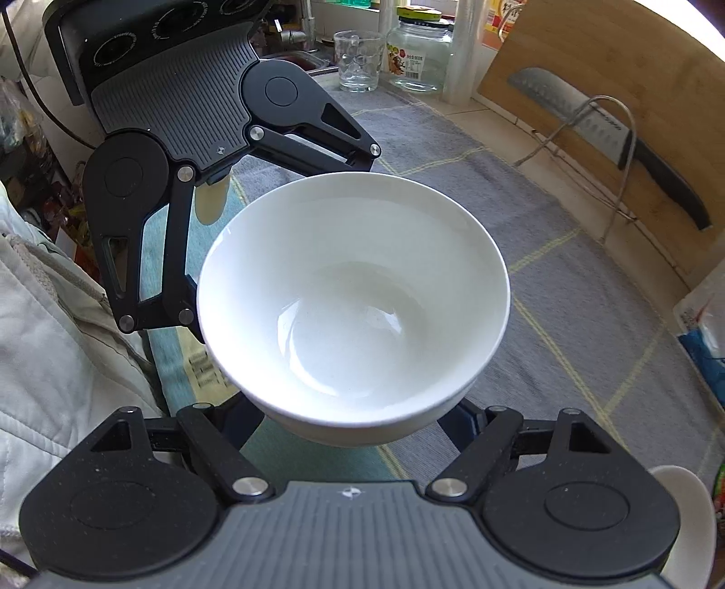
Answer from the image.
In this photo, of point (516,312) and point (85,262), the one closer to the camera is point (516,312).
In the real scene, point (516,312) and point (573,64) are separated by 31 cm, point to point.
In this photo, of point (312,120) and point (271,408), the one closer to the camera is point (271,408).
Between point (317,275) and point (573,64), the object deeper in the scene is point (573,64).
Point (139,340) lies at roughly 22 cm from the camera.
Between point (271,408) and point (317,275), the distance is 8 cm.
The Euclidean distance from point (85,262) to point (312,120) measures 152 cm.
